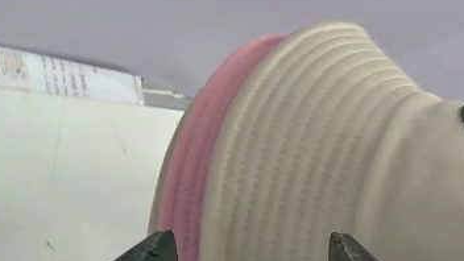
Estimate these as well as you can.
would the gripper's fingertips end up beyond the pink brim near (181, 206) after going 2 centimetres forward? Nope
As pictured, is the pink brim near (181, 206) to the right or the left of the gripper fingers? Left
